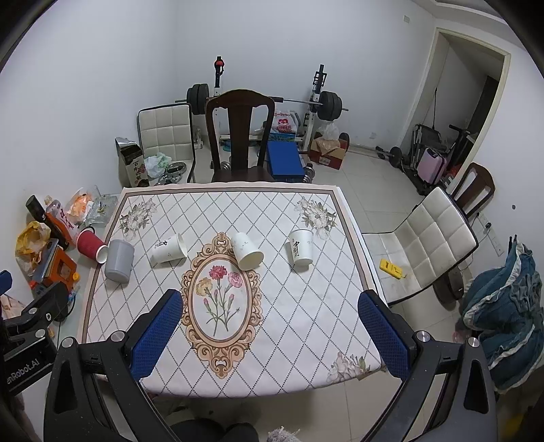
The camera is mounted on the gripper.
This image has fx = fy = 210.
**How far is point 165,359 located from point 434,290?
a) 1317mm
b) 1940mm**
b

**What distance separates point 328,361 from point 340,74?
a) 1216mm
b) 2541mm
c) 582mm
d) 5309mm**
b

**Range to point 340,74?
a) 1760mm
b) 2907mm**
a

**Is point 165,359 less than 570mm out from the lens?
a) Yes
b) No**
a

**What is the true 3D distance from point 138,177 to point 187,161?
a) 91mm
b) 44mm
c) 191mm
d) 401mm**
d

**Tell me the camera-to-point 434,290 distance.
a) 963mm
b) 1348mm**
b

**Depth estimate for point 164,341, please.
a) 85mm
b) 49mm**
a

